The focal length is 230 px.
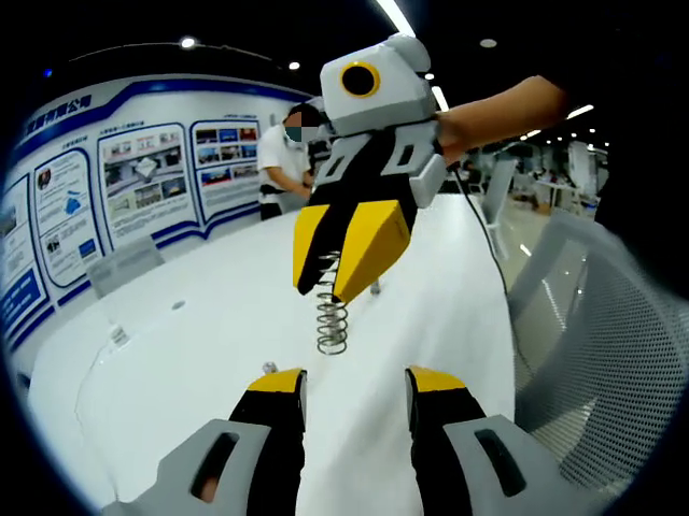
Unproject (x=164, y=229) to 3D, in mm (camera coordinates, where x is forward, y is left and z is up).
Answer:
(1555, 1707, 310)

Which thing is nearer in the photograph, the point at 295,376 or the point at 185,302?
the point at 295,376

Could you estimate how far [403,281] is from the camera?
1.317 feet

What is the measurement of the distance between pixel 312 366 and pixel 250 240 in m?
0.757

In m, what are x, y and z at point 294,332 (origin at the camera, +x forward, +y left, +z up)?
(0.299, 0.078, -0.096)

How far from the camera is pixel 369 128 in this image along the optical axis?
148mm

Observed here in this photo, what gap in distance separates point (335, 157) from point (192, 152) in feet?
7.828

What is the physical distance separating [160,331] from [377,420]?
1.342 feet

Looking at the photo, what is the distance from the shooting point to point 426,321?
0.939 feet

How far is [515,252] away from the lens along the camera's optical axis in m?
2.136

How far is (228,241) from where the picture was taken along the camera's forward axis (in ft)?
3.044

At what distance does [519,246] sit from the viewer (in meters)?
2.244

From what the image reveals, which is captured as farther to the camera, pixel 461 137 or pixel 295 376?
pixel 461 137

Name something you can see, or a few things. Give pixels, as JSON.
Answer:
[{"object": "spring", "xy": [331, 320]}]

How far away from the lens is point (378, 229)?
0.093 metres

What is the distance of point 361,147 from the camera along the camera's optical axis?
0.145 meters

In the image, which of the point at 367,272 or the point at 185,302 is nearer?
the point at 367,272

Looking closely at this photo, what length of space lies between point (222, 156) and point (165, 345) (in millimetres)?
2381
